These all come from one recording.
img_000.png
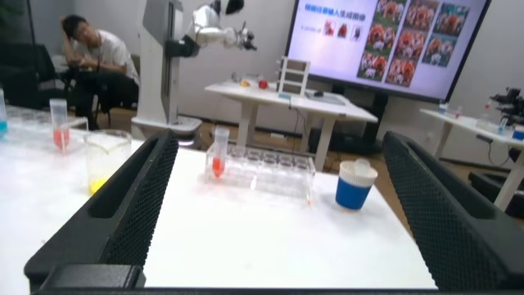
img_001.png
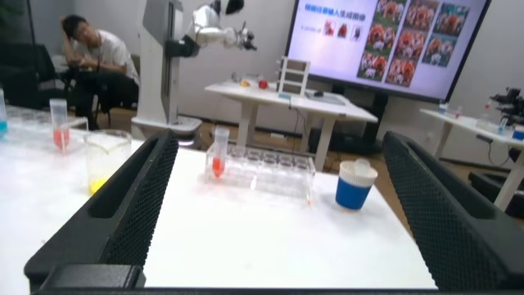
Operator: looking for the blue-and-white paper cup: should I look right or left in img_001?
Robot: Right
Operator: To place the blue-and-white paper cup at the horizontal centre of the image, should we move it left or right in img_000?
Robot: Left
